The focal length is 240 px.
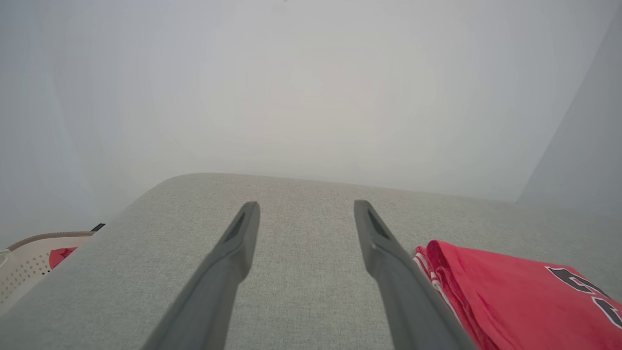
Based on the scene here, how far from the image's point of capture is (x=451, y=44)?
0.516 m

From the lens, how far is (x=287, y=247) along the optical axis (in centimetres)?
30.4

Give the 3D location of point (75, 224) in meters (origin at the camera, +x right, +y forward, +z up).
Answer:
(-0.758, 0.746, -0.180)

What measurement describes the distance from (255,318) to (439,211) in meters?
0.333

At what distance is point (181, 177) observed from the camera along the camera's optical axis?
0.486 metres

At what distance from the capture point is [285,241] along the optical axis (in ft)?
1.029

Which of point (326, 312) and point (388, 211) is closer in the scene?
point (326, 312)

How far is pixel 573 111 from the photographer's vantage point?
1.905ft

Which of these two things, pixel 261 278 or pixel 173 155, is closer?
pixel 261 278

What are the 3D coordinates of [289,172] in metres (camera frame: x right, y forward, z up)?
(-0.057, 0.685, -0.011)

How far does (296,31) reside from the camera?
0.513 meters

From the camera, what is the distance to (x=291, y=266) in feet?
0.908

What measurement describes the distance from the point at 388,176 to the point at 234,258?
0.658 metres

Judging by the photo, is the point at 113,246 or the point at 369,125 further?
the point at 369,125

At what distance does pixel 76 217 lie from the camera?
2.451ft

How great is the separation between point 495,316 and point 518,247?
0.202 meters

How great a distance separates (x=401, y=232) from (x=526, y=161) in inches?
23.04
